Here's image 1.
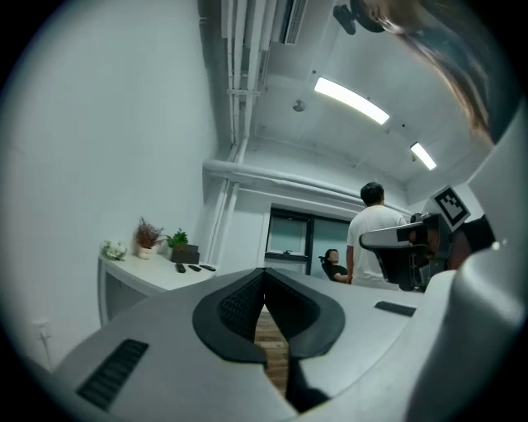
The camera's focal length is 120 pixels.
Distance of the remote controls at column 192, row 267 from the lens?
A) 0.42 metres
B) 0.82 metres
B)

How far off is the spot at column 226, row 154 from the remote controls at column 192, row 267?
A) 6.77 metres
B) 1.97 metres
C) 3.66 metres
B)

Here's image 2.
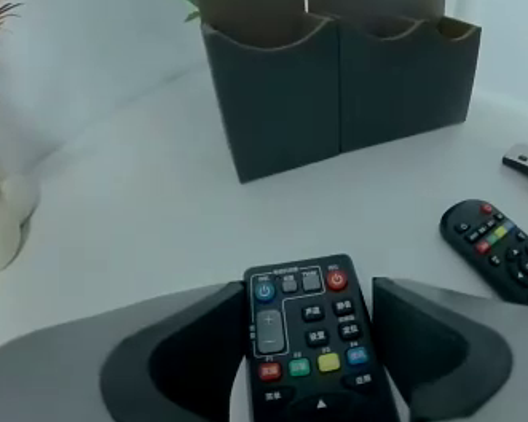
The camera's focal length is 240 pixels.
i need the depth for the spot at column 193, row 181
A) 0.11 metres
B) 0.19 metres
B)

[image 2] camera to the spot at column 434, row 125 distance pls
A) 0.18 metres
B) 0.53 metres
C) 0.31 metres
A)

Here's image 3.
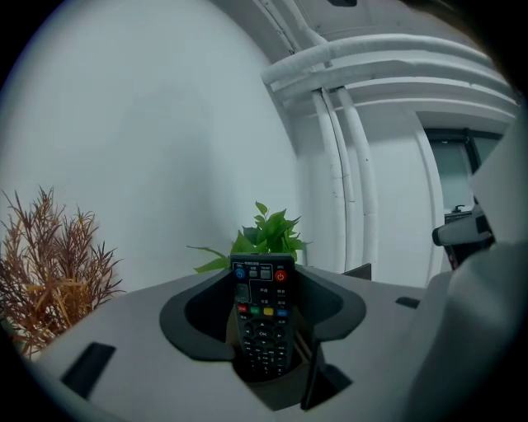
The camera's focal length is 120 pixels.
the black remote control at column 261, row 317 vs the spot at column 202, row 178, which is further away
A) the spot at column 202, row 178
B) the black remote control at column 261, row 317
A)

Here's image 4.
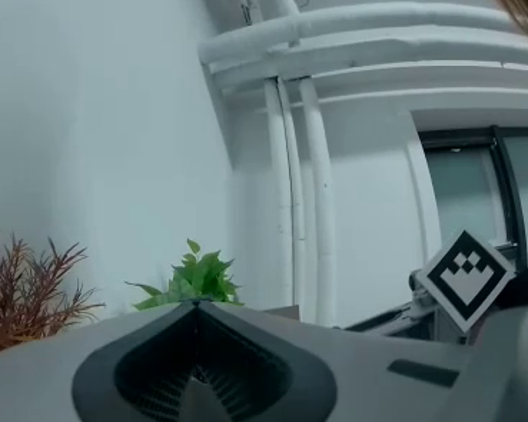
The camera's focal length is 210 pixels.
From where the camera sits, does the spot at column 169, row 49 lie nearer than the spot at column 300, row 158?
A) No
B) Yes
B)

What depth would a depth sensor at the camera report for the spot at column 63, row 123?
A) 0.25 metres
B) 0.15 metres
A)

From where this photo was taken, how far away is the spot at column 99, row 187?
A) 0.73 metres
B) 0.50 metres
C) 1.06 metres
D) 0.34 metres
D)

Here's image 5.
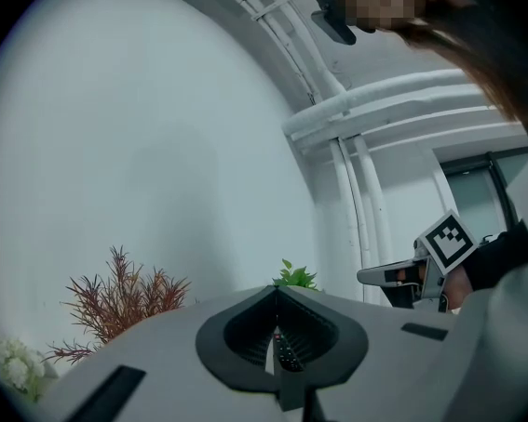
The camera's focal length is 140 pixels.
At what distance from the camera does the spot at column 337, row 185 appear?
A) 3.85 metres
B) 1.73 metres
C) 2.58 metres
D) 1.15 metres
D)

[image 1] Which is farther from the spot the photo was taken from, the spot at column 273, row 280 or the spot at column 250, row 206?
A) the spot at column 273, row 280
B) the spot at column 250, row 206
B)

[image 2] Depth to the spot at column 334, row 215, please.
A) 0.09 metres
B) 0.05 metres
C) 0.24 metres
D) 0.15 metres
D)

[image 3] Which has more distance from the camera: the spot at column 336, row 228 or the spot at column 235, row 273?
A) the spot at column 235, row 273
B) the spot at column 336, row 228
B)

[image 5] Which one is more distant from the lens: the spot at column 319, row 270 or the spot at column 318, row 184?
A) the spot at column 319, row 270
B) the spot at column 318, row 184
B)

